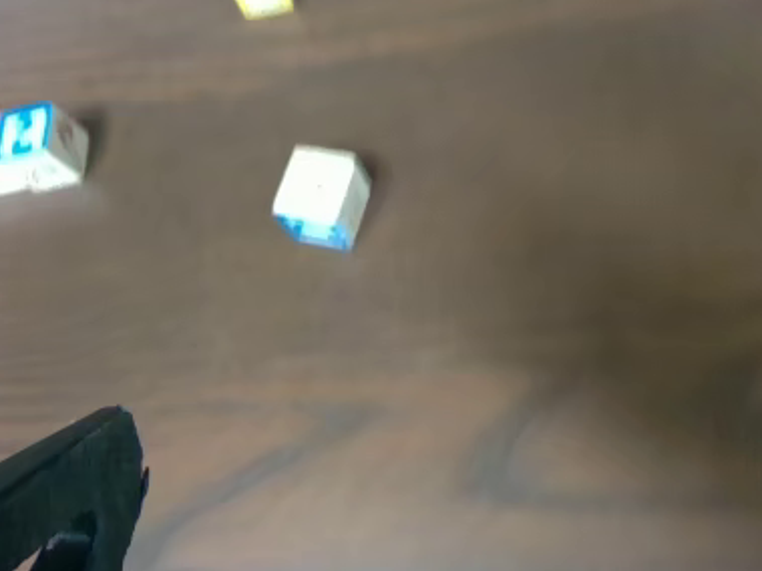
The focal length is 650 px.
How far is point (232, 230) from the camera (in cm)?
31.3
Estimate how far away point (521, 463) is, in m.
0.25
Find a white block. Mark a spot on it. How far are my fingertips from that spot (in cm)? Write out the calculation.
Where the fingertips would meet: at (447, 457), depth ~ 9.5 cm
White block: at (322, 198), depth ~ 28.1 cm
Forward = object depth - fingertip depth = 28.1 - 9.5 = 18.6 cm
Right of the fingertips ~ -5.4 cm
Down from the fingertips ~ -4.4 cm
Straight-line distance = sqrt(forward**2 + right**2 + down**2) = sqrt(18.6**2 + (-5.4)**2 + (-4.4)**2) = 19.9 cm
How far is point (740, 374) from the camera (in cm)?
25.1
